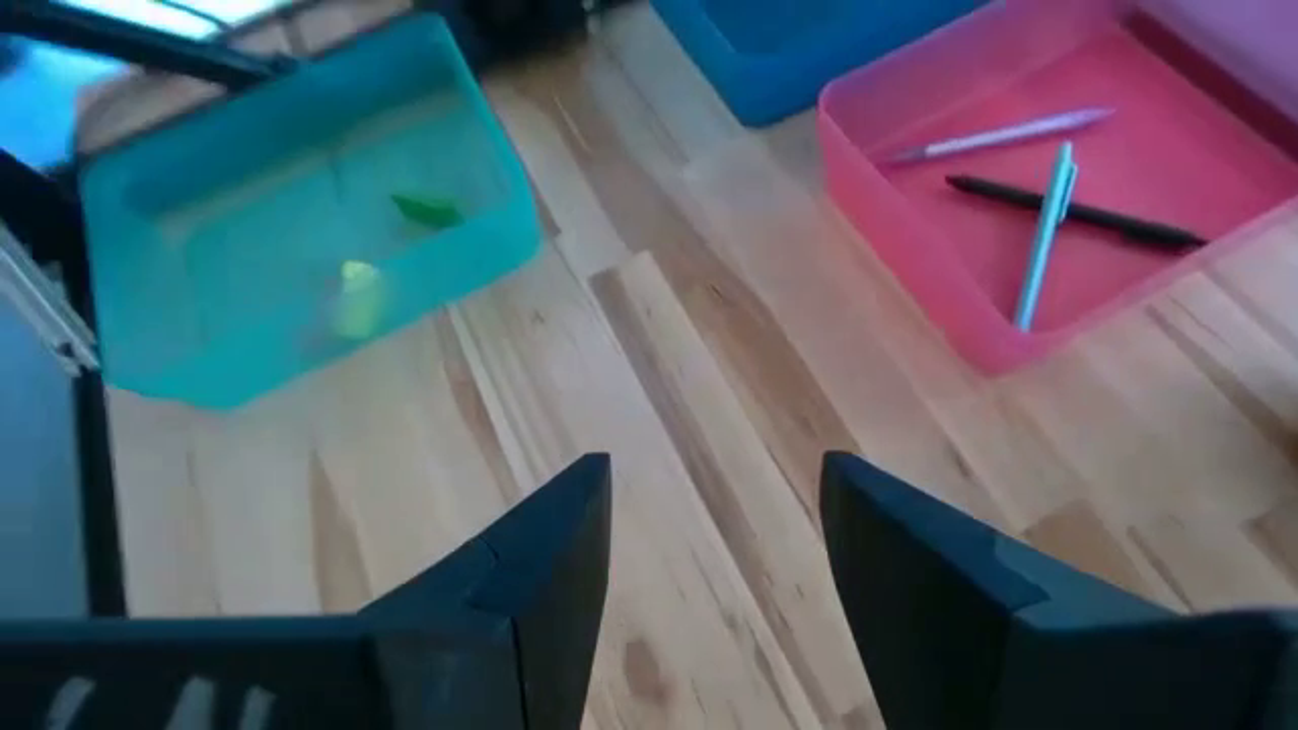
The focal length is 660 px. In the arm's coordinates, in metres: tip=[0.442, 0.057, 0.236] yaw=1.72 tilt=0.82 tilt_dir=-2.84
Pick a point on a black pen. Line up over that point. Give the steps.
Black pen: pixel (1165, 236)
Going straight down, the gripper lands at: (762, 616)
Error right in the picture ≈ 0.242 m
Error up in the picture ≈ 0.202 m
Picture right, in the arm's axes = (cos(yaw), sin(yaw)) = (cos(1.72), sin(1.72)) = (-0.149, 0.989)
Picture up, in the arm's axes = (-sin(yaw), cos(yaw)) = (-0.989, -0.149)
Move = error right × picture right + error up × picture up = 0.242 × (-0.149, 0.989) + 0.202 × (-0.989, -0.149) = (-0.236, 0.209) m
New position = tip + move = (0.442, 0.057) + (-0.236, 0.209) = (0.206, 0.266) m
Length of the move = √((-0.236)² + 0.209²) = 0.315 m
Lined up already (within 0.02 m)? 0.315 ≥ 0.02, so no
